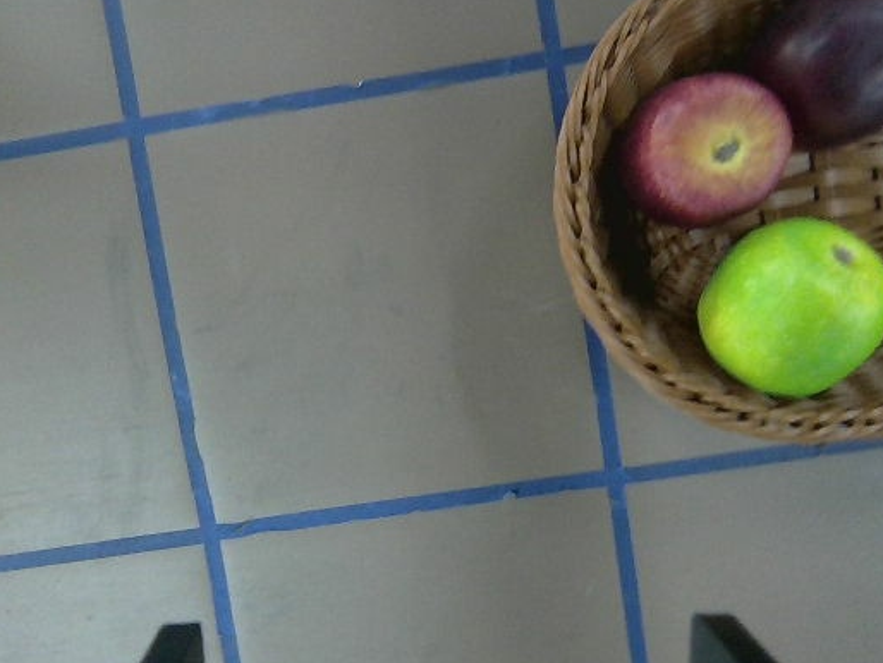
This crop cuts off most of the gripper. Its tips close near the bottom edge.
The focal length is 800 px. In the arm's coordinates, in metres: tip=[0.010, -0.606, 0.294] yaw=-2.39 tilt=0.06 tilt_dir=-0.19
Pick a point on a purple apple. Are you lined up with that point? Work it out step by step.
Purple apple: at (706, 150)
Spot straight below the gripper: (427, 423)
Gap right in the image ~ 0.128 m
Gap up in the image ~ 0.135 m
Image right, in the arm's axes = (cos(yaw), sin(yaw)) = (cos(-2.39), sin(-2.39)) = (-0.731, -0.683)
Image up, in the arm's axes = (-sin(yaw), cos(yaw)) = (0.683, -0.731)
Move = gap right * image right + gap up * image up = 0.128 * (-0.731, -0.683) + 0.135 * (0.683, -0.731) = (-0.001, -0.186) m
New position = tip + move = (0.010, -0.606) + (-0.001, -0.186) = (0.009, -0.792) m
Distance to move = sqrt((-0.001)**2 + (-0.186)**2) = 0.186 m
Lined up (within 0.02 m)? 0.186 >= 0.02, so no
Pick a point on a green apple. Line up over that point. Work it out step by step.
Green apple: at (797, 304)
Spot straight below the gripper: (427, 423)
Gap right in the image ~ 0.164 m
Gap up in the image ~ 0.064 m
Image right, in the arm's axes = (cos(yaw), sin(yaw)) = (cos(-2.39), sin(-2.39)) = (-0.731, -0.683)
Image up, in the arm's axes = (-sin(yaw), cos(yaw)) = (0.683, -0.731)
Move = gap right * image right + gap up * image up = 0.164 * (-0.731, -0.683) + 0.064 * (0.683, -0.731) = (-0.076, -0.159) m
New position = tip + move = (0.010, -0.606) + (-0.076, -0.159) = (-0.066, -0.765) m
Distance to move = sqrt((-0.076)**2 + (-0.159)**2) = 0.176 m
Lined up already (within 0.02 m)? 0.176 >= 0.02, so no
